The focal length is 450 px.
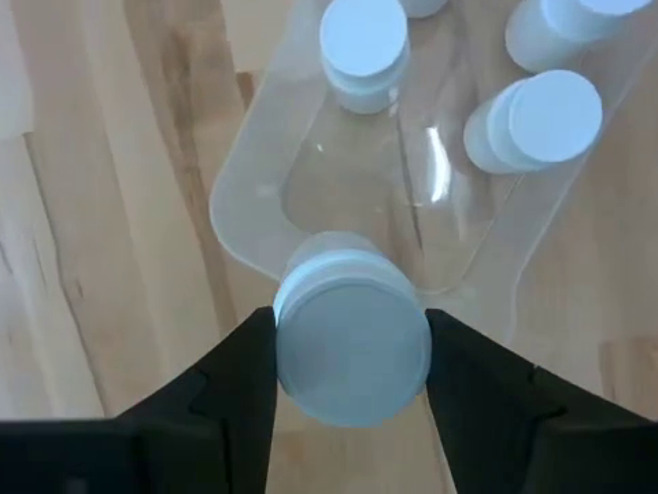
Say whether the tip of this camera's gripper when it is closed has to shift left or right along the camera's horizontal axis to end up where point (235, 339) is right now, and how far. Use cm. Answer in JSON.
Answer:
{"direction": "left", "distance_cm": 2.3}

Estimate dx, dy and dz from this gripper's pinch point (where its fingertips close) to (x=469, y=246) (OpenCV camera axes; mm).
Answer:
(76, -20, 150)

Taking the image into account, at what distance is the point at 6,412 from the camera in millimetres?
301

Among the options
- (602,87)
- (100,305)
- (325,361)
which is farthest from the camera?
(100,305)

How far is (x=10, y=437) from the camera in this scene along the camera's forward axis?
1.31 inches

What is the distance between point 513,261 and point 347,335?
0.629ft

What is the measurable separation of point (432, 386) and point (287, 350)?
0.032 m

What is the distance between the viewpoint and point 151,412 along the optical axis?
58mm

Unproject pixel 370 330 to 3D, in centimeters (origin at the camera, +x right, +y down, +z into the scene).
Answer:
(0.9, 1.8, 9.7)

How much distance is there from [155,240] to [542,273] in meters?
0.233

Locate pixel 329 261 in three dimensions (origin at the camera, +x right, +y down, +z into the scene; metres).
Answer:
(0.000, 0.003, 0.104)

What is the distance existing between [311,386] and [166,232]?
0.675 feet

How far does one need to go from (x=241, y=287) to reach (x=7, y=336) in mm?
173

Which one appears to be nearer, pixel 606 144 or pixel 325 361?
pixel 325 361

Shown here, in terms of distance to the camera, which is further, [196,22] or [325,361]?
[196,22]

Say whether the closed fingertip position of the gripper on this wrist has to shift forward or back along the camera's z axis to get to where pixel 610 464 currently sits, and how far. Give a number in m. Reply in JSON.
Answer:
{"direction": "back", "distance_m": 0.061}

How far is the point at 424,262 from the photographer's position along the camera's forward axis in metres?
0.264

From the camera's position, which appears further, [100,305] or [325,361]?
[100,305]

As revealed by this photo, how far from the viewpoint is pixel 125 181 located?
0.274m

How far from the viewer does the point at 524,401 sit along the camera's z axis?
6.5cm

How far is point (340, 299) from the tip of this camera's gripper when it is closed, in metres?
0.017

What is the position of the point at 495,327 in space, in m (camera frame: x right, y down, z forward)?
(0.097, 0.047, 0.264)

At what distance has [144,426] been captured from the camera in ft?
0.123

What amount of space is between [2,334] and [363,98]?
0.288 metres

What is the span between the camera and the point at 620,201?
0.251 metres

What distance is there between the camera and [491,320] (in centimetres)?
26.4

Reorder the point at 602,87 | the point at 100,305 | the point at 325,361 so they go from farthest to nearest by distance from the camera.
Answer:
the point at 100,305, the point at 602,87, the point at 325,361
